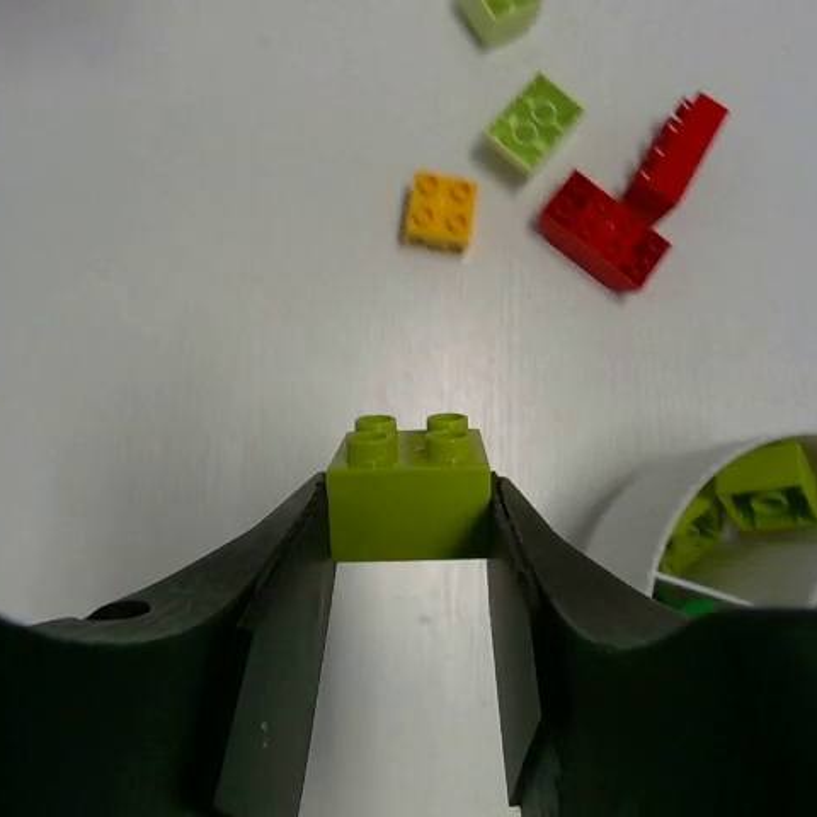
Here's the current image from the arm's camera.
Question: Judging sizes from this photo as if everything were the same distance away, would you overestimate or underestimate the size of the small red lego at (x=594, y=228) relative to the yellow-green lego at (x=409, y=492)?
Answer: Underestimate

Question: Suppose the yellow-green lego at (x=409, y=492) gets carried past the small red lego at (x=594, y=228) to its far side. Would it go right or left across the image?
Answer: Right

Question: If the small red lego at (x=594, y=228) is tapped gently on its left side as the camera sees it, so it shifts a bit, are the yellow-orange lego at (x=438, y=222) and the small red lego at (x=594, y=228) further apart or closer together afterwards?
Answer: Further apart

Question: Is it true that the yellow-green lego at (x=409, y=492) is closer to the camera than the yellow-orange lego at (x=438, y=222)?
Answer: Yes

